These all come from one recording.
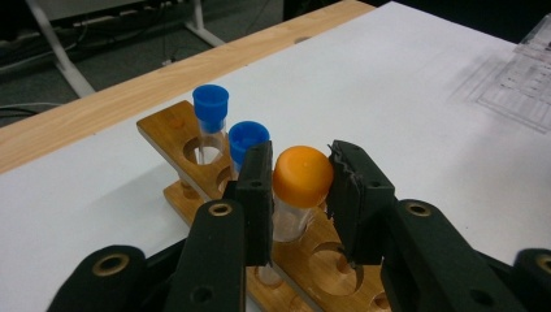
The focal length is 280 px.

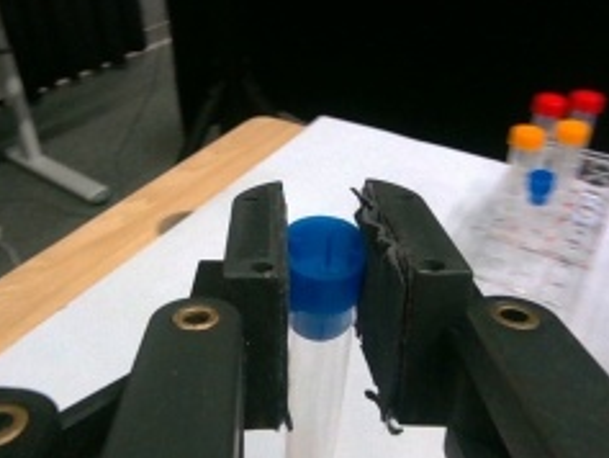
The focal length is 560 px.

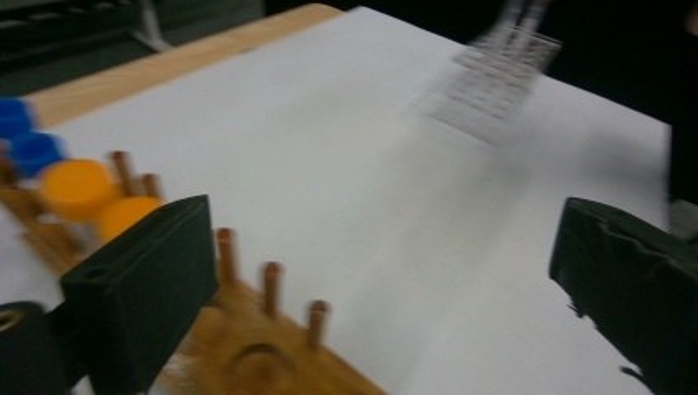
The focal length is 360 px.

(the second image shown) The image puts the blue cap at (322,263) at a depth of 9.2 cm.
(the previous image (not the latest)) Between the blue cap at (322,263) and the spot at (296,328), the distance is 1.4 cm.
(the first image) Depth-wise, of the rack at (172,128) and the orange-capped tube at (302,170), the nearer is the orange-capped tube.
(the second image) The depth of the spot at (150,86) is 239.2 cm.
